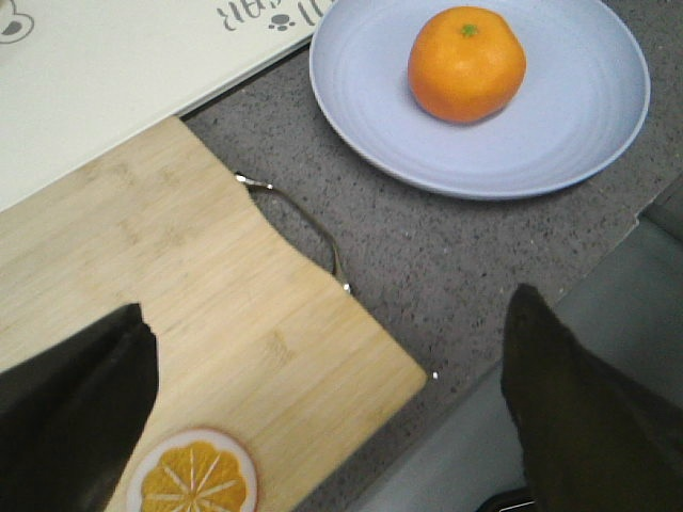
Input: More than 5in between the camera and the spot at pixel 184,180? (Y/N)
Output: Y.
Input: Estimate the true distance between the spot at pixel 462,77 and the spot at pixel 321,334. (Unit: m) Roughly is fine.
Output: 0.18m.
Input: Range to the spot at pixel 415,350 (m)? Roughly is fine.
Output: 0.29m.
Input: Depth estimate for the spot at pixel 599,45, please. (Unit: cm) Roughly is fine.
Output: 38cm.
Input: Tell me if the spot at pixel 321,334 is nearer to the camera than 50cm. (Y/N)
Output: Y.
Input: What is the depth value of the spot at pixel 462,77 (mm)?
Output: 319mm.
